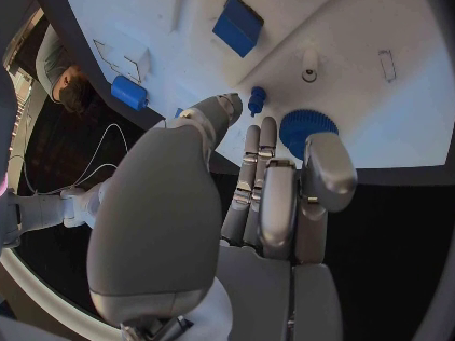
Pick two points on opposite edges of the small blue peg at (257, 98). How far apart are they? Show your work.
True size ≈ 2.3 cm
Edges: (253, 116), (260, 88)
Size in the image = √((260 - 253)² + (116 - 88)²) = 29 px
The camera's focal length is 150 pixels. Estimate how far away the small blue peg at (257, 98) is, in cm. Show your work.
Distance from the camera = focal length × true size / size in the image = 150 × 2.3 / 29 = 11.9 cm
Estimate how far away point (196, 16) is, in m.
0.080
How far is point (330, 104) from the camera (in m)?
0.096
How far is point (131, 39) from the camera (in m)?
0.126
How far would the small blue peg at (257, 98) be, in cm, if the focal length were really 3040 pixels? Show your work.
Distance from the camera = focal length × true size / size in the image = 3040 × 2.3 / 29 = 241.1 cm
